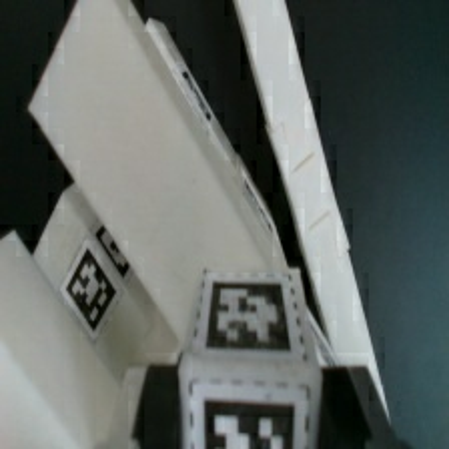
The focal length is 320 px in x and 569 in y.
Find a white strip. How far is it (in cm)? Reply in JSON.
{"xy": [301, 141], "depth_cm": 16.0}
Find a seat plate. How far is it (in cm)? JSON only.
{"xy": [131, 121], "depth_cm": 9.4}
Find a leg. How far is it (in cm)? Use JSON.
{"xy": [245, 321], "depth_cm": 7.5}
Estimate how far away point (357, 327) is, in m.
0.174
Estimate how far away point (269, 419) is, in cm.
6.8
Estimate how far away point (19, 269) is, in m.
0.126
